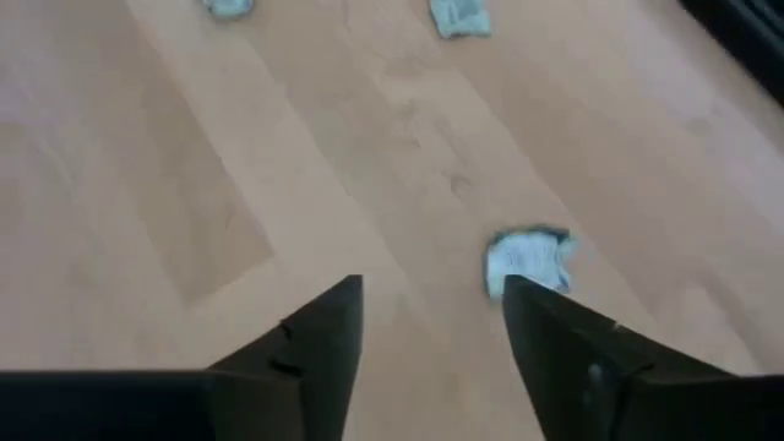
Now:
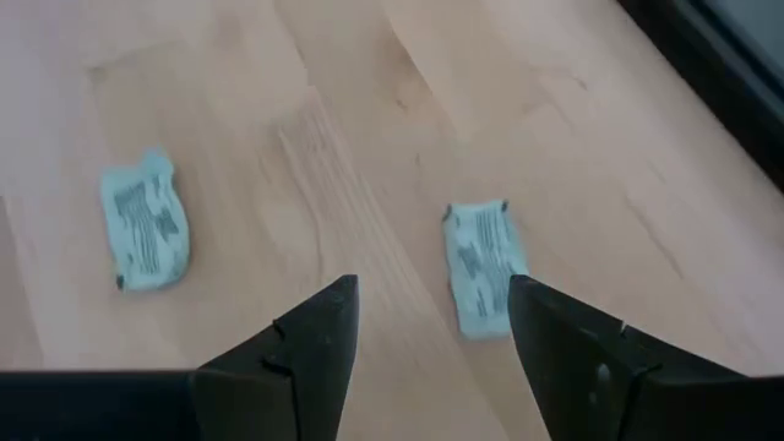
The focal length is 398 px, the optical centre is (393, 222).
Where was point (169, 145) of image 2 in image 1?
out of view
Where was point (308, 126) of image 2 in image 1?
out of view
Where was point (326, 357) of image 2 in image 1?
on the gripper
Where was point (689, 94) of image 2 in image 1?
out of view
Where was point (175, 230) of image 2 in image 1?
out of view
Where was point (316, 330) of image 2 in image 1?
on the gripper
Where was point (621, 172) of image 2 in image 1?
out of view
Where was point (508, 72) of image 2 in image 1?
out of view
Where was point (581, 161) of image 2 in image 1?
out of view
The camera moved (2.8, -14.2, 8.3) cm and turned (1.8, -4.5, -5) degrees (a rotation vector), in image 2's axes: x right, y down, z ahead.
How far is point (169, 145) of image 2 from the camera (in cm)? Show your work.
Same point in image 1: out of view, so can't triangulate
Estimated depth ≈ 17.4 cm
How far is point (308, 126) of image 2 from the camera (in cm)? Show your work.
Same point in image 1: out of view, so can't triangulate
Estimated depth ≈ 17.9 cm
